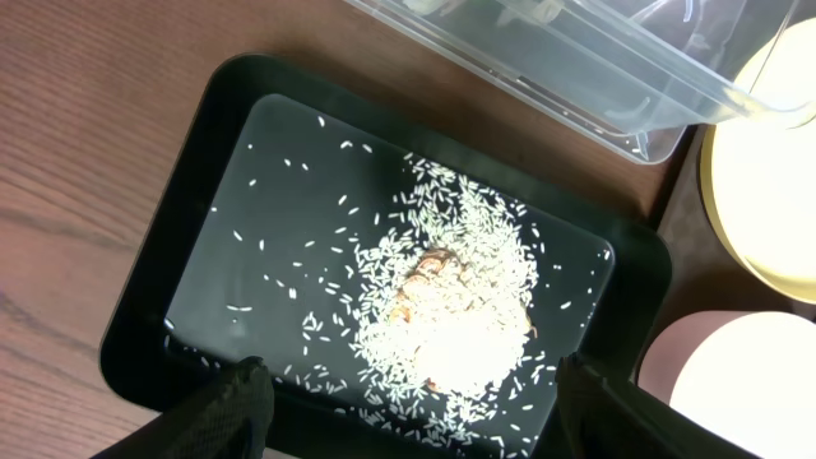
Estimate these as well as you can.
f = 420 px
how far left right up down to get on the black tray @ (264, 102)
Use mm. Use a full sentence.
In its own frame, the gripper should go toward the black tray @ (264, 102) by 84 mm to the left and 33 mm up.
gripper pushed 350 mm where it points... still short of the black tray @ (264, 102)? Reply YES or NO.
NO
